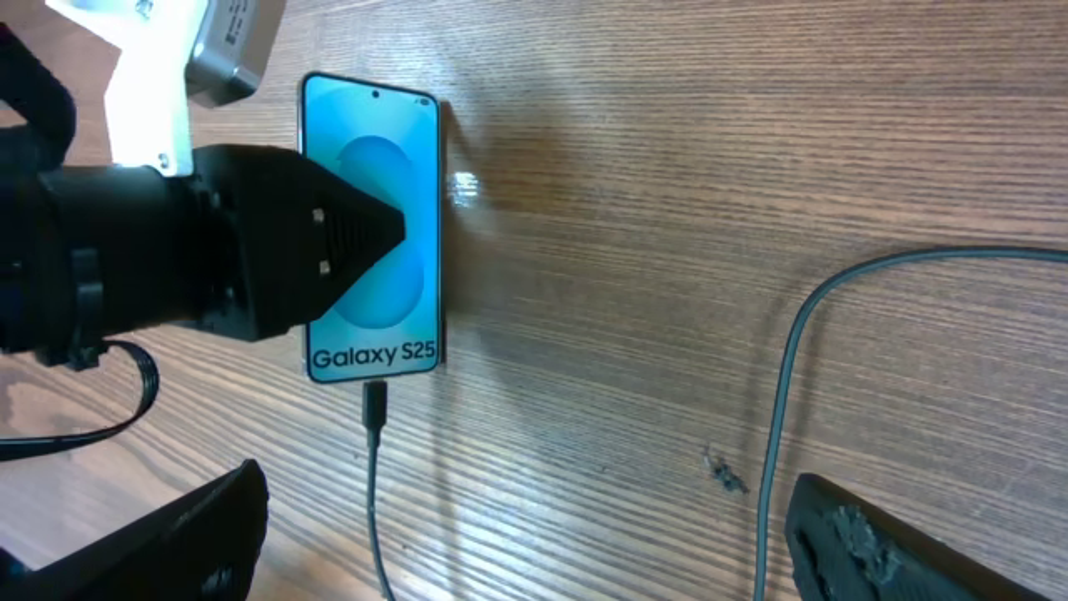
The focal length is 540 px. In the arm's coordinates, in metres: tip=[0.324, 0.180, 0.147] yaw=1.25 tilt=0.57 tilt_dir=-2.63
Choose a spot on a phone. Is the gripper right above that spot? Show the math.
Phone: pixel (369, 122)
Going straight down, the gripper lands at: (683, 361)
Gap right in the picture ~ -0.142 m
Gap up in the picture ~ 0.109 m
Picture right, in the arm's axes = (cos(yaw), sin(yaw)) = (cos(1.25), sin(1.25)) = (0.315, 0.949)
Picture up, in the arm's axes = (-sin(yaw), cos(yaw)) = (-0.949, 0.315)
Move = gap right * picture right + gap up * picture up = -0.142 * (0.315, 0.949) + 0.109 * (-0.949, 0.315) = (-0.148, -0.100) m
Target = tip + move = (0.324, 0.180) + (-0.148, -0.100) = (0.176, 0.080) m
Distance to move = sqrt((-0.148)**2 + (-0.100)**2) = 0.179 m
Lined up (within 0.02 m)? 0.179 >= 0.02, so no
